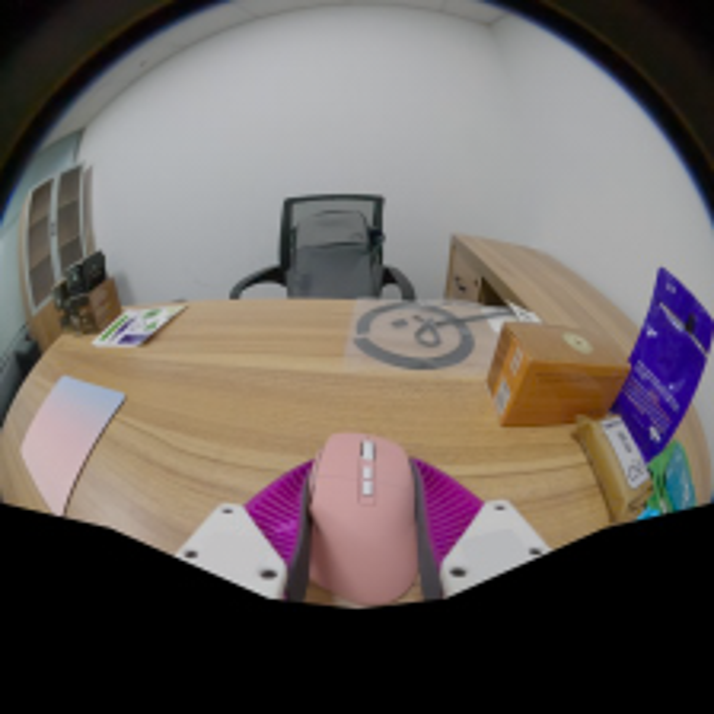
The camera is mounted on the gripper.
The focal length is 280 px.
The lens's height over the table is 18.6 cm.
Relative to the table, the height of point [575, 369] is 7.0 cm.
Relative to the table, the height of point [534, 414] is 1.8 cm.
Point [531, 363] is 7.3 cm above the table.
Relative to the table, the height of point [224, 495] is 0.0 cm.
